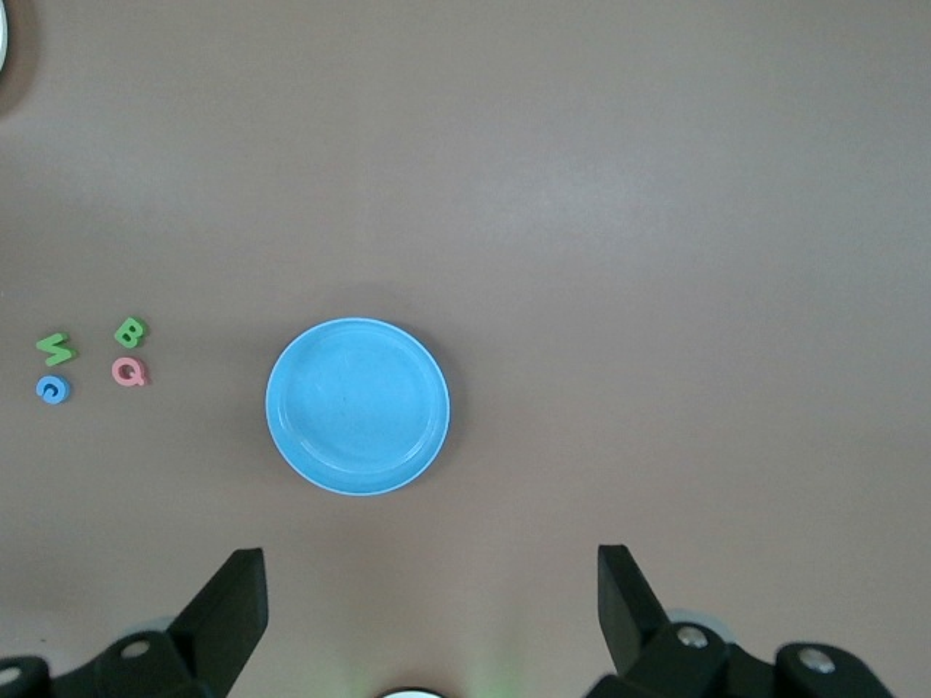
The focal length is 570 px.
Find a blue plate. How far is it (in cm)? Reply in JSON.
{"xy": [357, 406], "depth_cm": 62.5}
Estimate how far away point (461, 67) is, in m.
0.570
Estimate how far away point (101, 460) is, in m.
0.645
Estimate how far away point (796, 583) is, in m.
0.660
